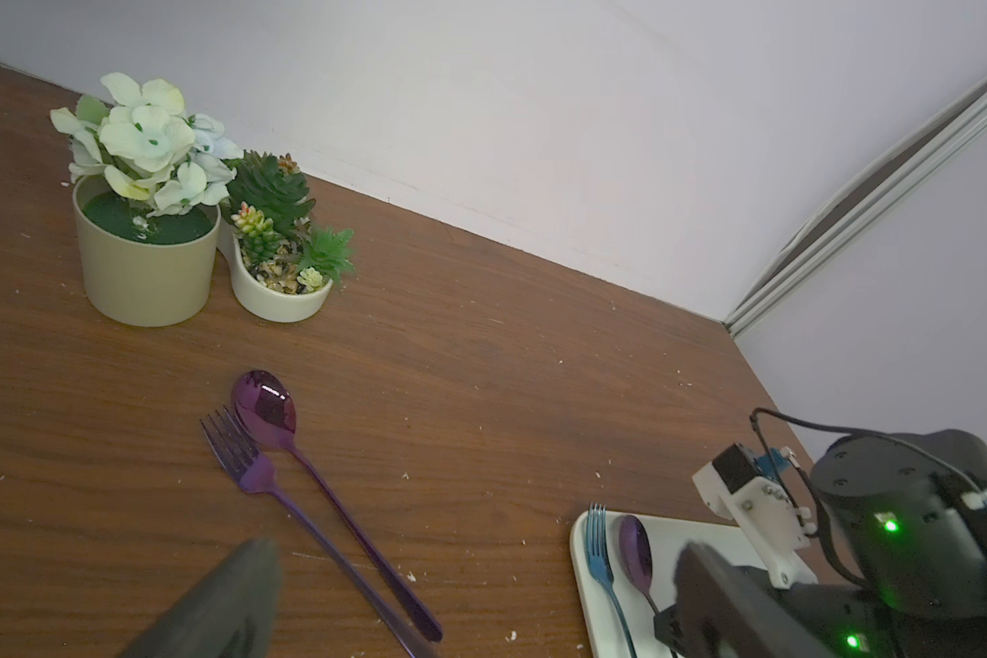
Q1. Should the hand be moved left or right to match up with the shiny spoon at [260, 397]?
A1. left

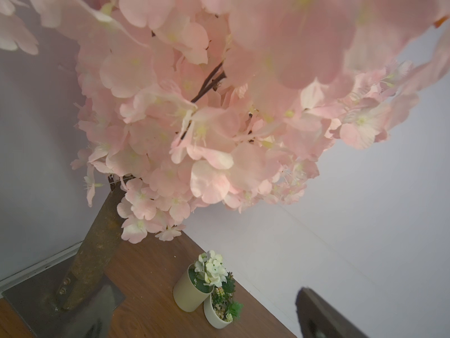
Q2. Should the hand be moved left or right to match up with the steel base plate at [85, 322]?
A2. left

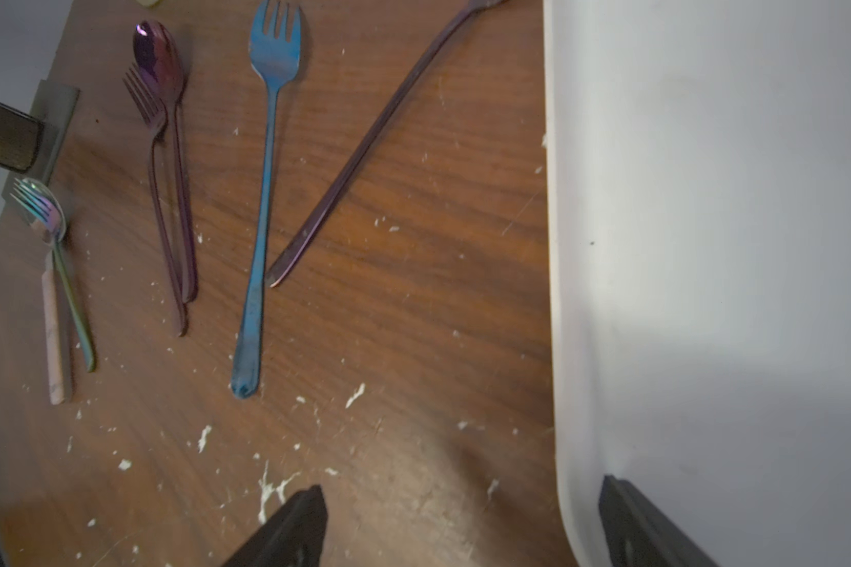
Q3. Should the hand be moved left or right to match up with the blue fork at [276, 52]?
A3. left

